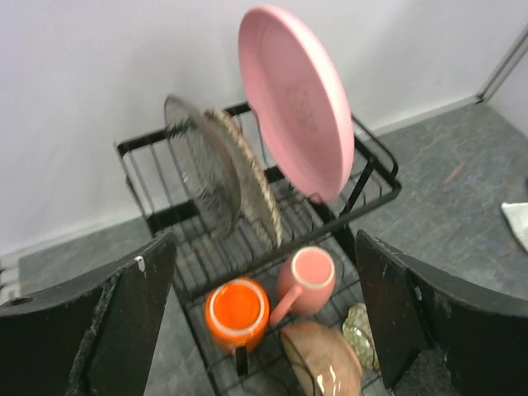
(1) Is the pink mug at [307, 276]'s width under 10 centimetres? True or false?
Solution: True
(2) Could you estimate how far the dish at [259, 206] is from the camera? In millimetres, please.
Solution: 311 millimetres
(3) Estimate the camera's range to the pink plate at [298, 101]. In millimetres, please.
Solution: 339 millimetres
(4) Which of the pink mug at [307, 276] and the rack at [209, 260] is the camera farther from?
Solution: The rack
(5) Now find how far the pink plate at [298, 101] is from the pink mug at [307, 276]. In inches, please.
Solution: 8.7 inches
